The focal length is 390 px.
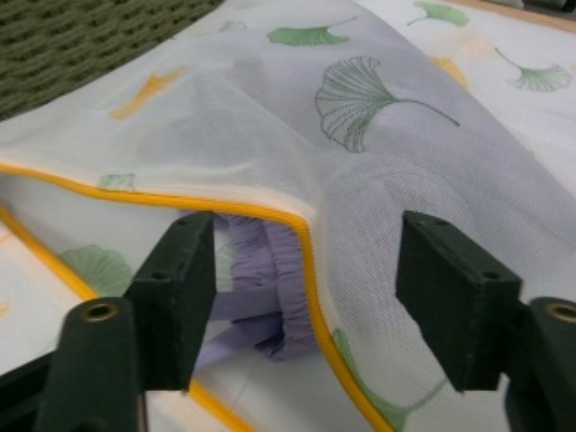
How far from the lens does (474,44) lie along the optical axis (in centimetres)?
32.5

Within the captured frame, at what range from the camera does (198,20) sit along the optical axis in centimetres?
34.0

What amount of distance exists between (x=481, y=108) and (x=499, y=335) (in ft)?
0.765

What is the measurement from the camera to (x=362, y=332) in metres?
0.164

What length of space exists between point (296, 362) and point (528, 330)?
0.106 meters

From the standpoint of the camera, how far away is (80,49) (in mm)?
260

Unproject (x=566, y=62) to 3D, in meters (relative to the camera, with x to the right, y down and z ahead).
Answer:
(0.215, -0.119, 0.308)

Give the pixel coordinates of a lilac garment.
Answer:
(261, 290)

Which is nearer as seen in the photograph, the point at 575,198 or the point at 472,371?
the point at 472,371

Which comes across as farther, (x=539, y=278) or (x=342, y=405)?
(x=539, y=278)

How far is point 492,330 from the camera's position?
0.072 m

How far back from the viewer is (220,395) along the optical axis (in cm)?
15.0

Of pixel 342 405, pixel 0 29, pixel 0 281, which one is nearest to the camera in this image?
pixel 342 405

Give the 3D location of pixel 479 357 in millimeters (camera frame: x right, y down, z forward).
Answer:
(36, 26, 74)

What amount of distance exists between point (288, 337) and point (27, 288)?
4.94 inches

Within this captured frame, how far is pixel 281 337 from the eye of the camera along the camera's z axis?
16.2 cm

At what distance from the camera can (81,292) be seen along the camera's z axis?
177 mm

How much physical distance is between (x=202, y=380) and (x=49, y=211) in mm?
130
